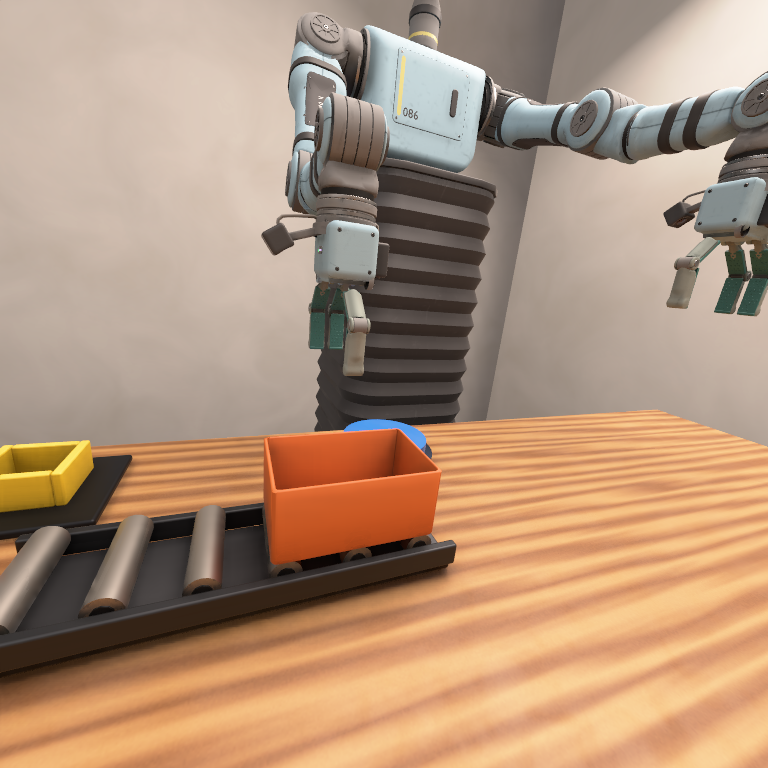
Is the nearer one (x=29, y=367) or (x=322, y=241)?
(x=322, y=241)

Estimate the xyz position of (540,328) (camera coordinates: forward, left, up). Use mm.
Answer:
(1776, -790, 280)

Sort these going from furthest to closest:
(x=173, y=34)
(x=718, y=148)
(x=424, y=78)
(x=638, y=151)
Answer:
(x=173, y=34)
(x=718, y=148)
(x=424, y=78)
(x=638, y=151)

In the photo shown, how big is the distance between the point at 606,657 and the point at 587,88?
207.9 centimetres

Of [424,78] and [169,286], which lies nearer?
[424,78]

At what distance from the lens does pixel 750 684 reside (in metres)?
0.221

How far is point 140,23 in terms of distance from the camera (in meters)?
1.383

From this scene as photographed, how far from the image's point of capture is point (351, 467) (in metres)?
0.318

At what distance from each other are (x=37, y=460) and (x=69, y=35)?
1.903 m

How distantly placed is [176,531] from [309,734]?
172 mm

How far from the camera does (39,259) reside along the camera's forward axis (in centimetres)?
147.4

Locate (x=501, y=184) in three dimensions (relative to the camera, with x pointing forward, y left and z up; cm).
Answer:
(214.1, -71.5, 121.4)

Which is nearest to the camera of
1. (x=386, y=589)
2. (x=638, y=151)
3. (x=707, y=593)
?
(x=386, y=589)

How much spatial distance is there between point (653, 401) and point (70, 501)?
5.268 feet

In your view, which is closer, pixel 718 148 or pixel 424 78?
pixel 424 78

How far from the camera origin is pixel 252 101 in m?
1.583

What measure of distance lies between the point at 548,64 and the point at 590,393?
6.411 ft

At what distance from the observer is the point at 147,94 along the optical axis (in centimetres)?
145.0

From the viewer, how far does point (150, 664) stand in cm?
19.9

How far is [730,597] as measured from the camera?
28.9 centimetres

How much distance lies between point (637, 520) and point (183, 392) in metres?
1.955

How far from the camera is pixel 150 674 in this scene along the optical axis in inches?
7.64

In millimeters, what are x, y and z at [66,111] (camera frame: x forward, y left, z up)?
(1379, 1244, 1068)
